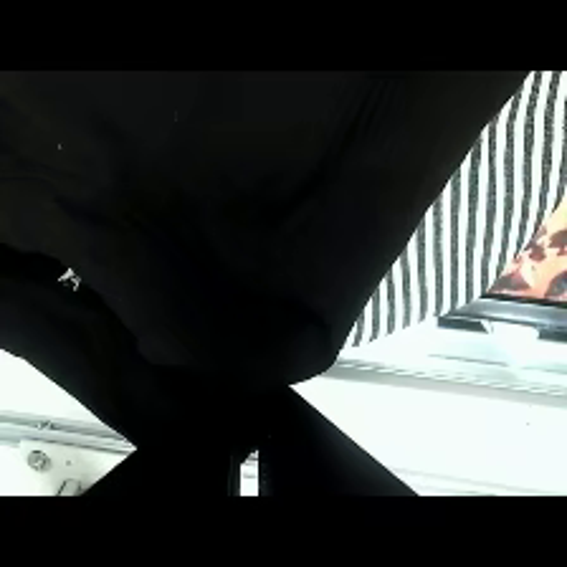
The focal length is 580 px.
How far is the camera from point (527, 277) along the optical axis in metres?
0.34

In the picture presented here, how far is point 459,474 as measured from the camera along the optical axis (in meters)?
0.42

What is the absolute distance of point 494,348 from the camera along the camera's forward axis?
36.3 centimetres

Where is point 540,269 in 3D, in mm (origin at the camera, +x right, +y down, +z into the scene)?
(168, -25, 331)

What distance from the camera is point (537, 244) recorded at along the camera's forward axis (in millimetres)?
323

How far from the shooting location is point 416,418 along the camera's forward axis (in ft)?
1.32

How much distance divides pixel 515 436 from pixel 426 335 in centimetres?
10.3

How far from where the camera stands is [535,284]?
33.6 cm

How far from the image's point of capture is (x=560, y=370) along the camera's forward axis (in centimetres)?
36.4

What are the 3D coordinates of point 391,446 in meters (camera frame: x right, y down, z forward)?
(0.104, 0.095, 0.417)

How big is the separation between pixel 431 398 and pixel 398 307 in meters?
0.08

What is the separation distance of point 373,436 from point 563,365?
131 millimetres

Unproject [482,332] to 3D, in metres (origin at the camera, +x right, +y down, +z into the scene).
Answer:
(0.146, 0.012, 0.358)

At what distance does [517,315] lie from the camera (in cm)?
34.8

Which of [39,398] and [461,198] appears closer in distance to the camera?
[461,198]

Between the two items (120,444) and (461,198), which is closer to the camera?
(461,198)

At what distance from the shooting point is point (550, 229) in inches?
12.52

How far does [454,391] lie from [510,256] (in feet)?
0.34

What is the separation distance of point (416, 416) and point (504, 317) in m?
0.09

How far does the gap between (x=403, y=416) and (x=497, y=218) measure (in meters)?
0.15
